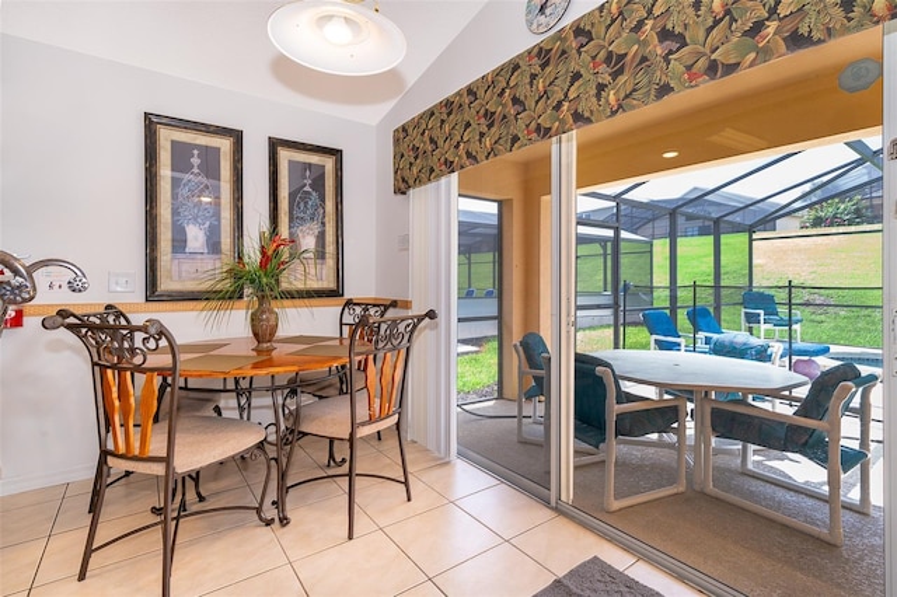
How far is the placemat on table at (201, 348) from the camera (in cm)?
238.1
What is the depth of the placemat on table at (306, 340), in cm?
275.7
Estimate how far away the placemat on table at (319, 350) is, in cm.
231.1
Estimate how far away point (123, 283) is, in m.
2.619
